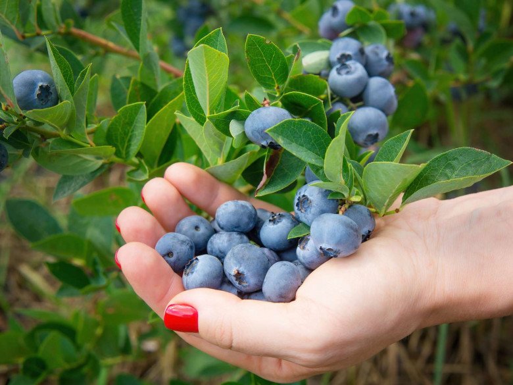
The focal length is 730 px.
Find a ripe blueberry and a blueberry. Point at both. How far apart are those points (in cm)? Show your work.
Ripe blueberry: at (246, 267), depth ≈ 28.1 cm
Blueberry: at (335, 235), depth ≈ 26.2 cm
Offset in the image plane ≈ 3.5 cm
Depth offset = 28.1 - 26.2 = 1.9 cm
Total distance = √(offset in the image plane² + depth offset²) = √(3.5² + 1.9²) = 4.0 cm
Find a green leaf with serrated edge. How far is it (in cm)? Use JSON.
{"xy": [452, 172], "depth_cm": 27.5}
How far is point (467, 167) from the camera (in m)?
0.273
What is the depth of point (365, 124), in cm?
31.8
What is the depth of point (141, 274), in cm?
28.2
